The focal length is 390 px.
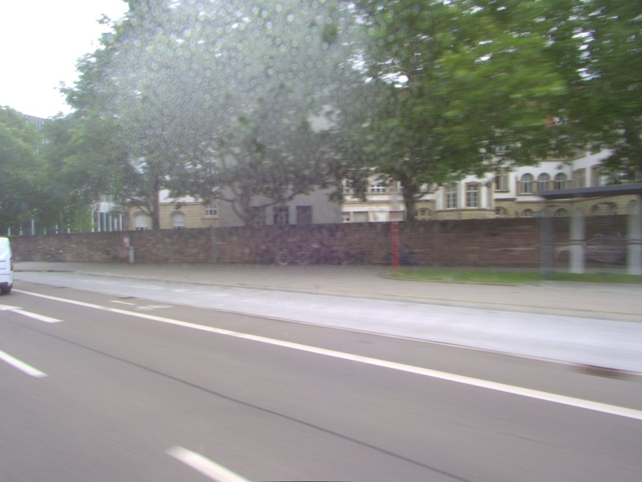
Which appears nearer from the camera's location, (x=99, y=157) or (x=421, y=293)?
(x=421, y=293)

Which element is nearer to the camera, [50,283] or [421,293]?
[421,293]

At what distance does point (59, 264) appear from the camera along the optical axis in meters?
27.8

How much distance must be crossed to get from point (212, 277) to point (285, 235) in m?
7.03

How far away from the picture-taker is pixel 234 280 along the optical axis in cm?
1505

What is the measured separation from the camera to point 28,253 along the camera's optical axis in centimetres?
3405

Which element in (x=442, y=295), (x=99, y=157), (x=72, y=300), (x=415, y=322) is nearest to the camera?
(x=415, y=322)

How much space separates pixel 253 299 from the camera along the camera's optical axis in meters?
11.4

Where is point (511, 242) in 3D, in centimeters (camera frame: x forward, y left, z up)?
(1910, -903, -5)

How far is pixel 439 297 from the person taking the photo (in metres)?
9.97

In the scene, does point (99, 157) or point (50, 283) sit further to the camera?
point (99, 157)

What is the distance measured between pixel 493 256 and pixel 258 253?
41.1 ft

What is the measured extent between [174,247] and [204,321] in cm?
1898

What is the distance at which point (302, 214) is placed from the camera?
34.2 m

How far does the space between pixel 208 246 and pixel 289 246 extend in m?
5.72

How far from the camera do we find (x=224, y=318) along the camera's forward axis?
8.79 meters

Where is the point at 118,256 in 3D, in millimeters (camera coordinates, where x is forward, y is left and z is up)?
(28092, 14763, -1065)

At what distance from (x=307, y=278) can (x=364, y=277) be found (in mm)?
2123

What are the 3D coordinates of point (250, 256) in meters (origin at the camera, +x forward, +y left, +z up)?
(22.66, 4.09, -0.89)

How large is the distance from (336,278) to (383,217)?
36.0m

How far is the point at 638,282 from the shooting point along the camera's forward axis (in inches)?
457

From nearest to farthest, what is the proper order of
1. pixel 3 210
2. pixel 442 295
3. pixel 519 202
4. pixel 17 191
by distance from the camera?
1. pixel 442 295
2. pixel 17 191
3. pixel 3 210
4. pixel 519 202

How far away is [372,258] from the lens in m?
21.0
